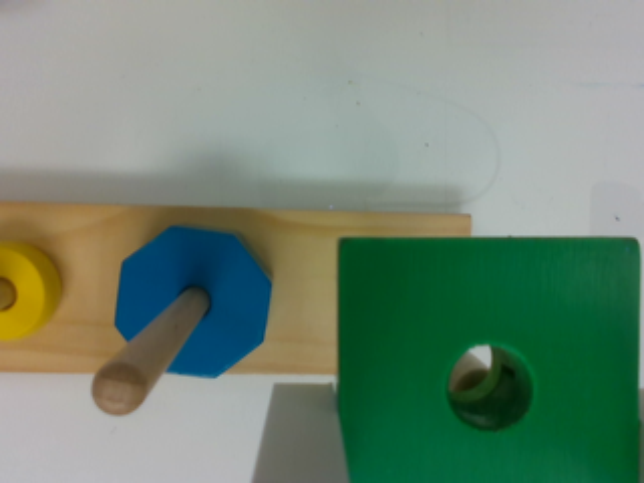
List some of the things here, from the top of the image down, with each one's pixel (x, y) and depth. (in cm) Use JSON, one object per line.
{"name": "wooden peg board", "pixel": [87, 246], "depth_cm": 31.2}
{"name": "blue octagonal block", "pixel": [180, 258], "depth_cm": 28.4}
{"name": "yellow round block", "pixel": [35, 278], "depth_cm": 29.3}

